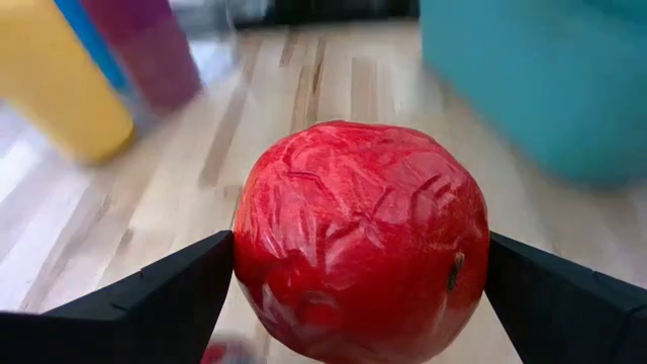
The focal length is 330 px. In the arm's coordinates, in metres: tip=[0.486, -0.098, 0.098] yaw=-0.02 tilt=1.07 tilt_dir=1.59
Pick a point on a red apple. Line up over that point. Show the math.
Red apple: pixel (360, 243)
Spot straight below the gripper: (356, 242)
Gap right in the picture: about 0.000 m
Gap up in the picture: about -0.018 m
Picture right, in the arm's axes = (cos(yaw), sin(yaw)) = (cos(-0.02), sin(-0.02)) = (1.000, -0.020)
Picture up, in the arm's axes = (-sin(yaw), cos(yaw)) = (0.020, 1.000)
Move = gap right * picture right + gap up * picture up = 0.000 * (1.000, -0.020) + (-0.018) * (0.020, 1.000) = (0.000, -0.018) m
New position = tip + move = (0.486, -0.098) + (0.000, -0.018) = (0.486, -0.116) m
Length of the move = sqrt(0.000^2 + (-0.018)^2) = 0.018 m
Lined up before moving (within 0.02 m)? 0.018 < 0.02, so yes
